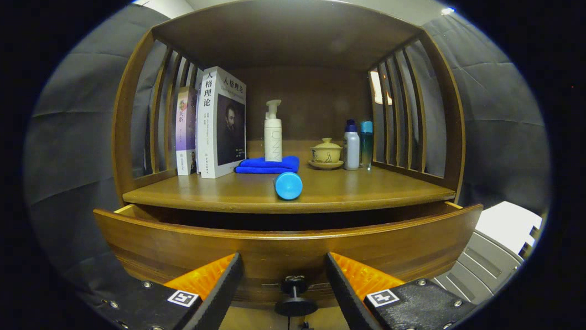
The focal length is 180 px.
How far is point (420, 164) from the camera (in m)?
0.301
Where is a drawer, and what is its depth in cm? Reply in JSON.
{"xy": [190, 243], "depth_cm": 14.0}
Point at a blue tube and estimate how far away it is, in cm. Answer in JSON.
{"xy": [288, 186], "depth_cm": 21.5}
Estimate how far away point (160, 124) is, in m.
0.314
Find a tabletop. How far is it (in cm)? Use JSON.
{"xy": [367, 191], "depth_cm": 25.0}
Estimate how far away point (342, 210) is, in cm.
20.5
